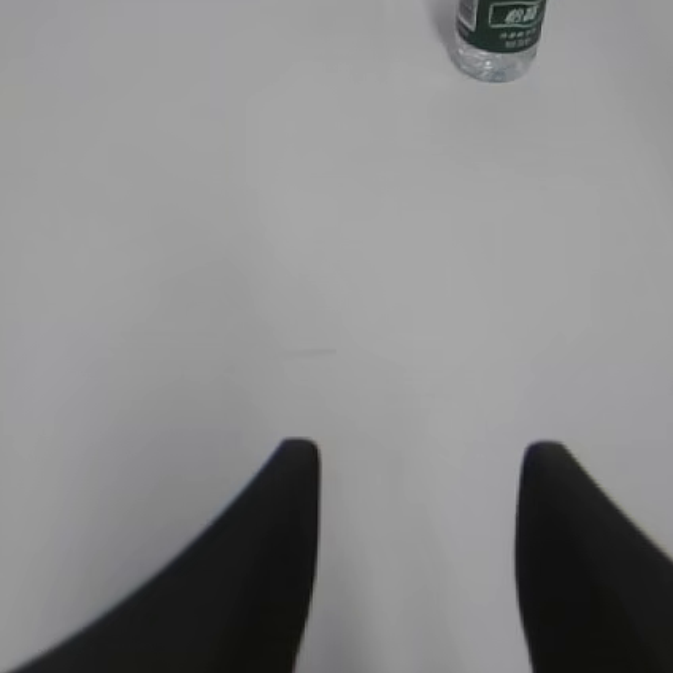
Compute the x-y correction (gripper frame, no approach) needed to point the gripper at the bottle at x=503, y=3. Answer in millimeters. Go 54 millimeters right and 51 millimeters up.
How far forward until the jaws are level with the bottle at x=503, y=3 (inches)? 17.3 inches more.
